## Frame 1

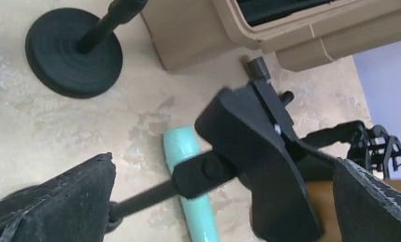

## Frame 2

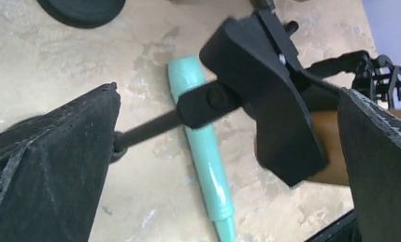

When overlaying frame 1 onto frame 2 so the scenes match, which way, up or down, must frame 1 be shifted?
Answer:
up
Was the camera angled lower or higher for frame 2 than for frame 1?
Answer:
lower
